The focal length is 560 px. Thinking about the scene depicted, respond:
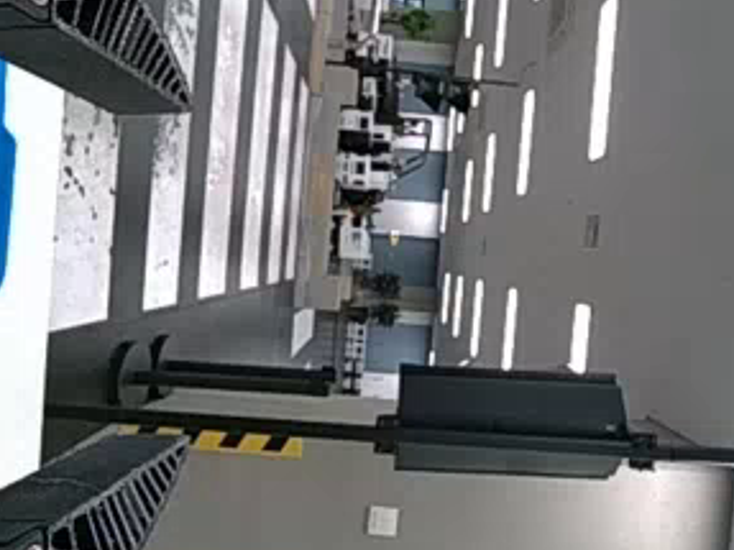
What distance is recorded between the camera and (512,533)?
7.465 feet

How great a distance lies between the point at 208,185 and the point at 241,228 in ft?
2.63

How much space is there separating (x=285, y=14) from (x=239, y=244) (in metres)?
2.23

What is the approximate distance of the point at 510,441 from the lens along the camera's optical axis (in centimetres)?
157.4

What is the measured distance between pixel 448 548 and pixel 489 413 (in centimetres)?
96.8

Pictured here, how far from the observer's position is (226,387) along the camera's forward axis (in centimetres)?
243.7

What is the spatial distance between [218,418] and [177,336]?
4.696 feet

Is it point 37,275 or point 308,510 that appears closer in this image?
point 37,275

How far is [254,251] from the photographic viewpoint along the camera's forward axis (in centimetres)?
438.9

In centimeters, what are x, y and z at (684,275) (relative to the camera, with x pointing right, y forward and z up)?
(166.3, 280.7, 0.0)

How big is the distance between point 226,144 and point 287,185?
199.1cm

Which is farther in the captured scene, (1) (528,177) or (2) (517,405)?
(1) (528,177)

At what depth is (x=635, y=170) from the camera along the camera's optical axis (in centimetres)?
345.8

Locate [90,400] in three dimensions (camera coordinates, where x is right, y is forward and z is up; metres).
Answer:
(-1.025, 2.106, -0.467)

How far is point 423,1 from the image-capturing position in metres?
9.64

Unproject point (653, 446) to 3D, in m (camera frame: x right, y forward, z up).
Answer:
(0.831, 1.558, -0.498)

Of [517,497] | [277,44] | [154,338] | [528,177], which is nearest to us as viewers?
[517,497]

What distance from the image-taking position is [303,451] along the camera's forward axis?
2.32 m

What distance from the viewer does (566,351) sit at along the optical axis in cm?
450.2

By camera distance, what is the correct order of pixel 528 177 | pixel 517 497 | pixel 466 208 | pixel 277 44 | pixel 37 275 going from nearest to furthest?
pixel 37 275 → pixel 517 497 → pixel 277 44 → pixel 528 177 → pixel 466 208

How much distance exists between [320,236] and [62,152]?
502.2 centimetres

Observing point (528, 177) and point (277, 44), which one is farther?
point (528, 177)

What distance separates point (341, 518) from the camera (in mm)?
2312
